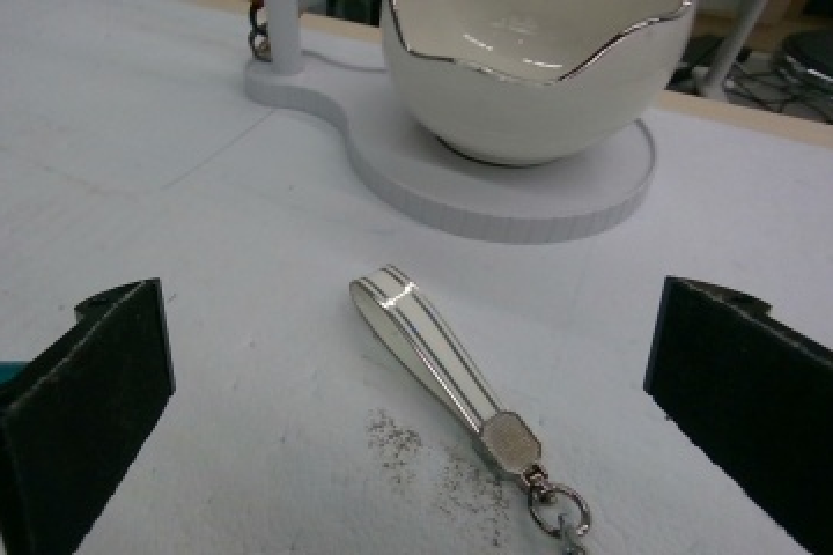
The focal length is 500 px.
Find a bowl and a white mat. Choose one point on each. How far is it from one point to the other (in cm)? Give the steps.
Bowl: pixel (533, 63), depth: about 27.6 cm
White mat: pixel (96, 174), depth: about 27.0 cm
Difference in the image plane: about 24.6 cm
Depth difference = 27.6 - 27.0 = 0.6 cm
Distance = sqrt(difference in the image plane^2 + depth difference^2) = sqrt(24.6^2 + 0.6^2) = 24.6 cm
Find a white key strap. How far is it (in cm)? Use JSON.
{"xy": [431, 343], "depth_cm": 17.3}
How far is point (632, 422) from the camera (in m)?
0.171
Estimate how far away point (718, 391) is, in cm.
7.9
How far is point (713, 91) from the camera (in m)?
1.603
